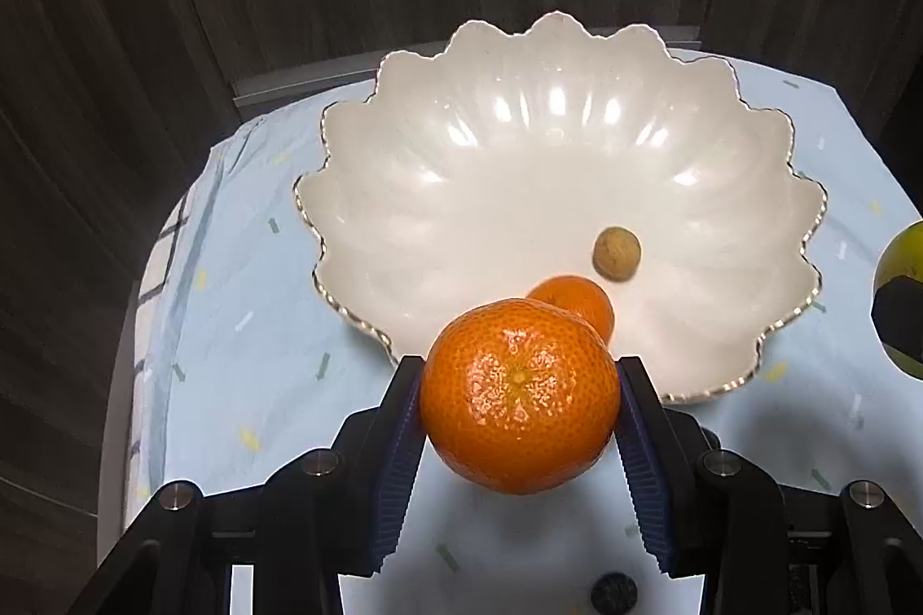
1. Going by the photo, to move the small tan fruit at (x=617, y=252) to where the white scalloped bowl at (x=477, y=178) is, would you go right or left?
left
2. vertically in the picture, does the small tan fruit at (x=617, y=252) go down or up to reach the mandarin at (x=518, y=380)?
down
3. Is the 2.6 cm opening of the gripper too small for the mandarin? (yes/no)
yes
4. Would getting the mandarin to the small tan fruit at (x=617, y=252) involve moving it closer to the camera or farther from the camera?
farther
5. From the camera's viewpoint, does the mandarin sit closer or farther than the white scalloped bowl at (x=477, y=178)?
closer
6. The white scalloped bowl at (x=477, y=178) won't move. To reach it, does the mandarin go up or down in the image?
up
